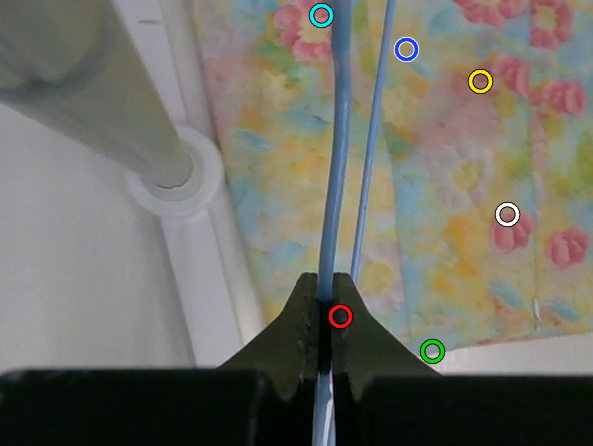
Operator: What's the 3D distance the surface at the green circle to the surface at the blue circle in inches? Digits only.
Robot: 8.1
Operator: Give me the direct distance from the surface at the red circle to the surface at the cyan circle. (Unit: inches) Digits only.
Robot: 10.3
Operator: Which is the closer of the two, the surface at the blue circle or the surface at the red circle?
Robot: surface at the red circle
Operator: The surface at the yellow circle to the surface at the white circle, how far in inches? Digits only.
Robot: 3.7
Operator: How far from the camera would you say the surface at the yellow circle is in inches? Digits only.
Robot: 12.9
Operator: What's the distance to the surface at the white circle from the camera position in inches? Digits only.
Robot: 13.1
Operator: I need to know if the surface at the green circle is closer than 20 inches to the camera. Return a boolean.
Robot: true
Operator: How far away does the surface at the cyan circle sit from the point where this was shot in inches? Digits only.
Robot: 12.5
